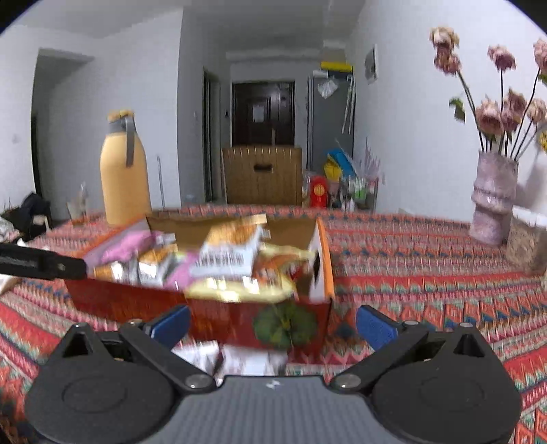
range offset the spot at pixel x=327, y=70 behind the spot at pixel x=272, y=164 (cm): 136.1
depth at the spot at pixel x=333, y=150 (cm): 281.7
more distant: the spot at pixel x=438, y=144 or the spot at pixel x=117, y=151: spot at pixel x=438, y=144
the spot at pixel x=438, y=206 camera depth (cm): 99.4
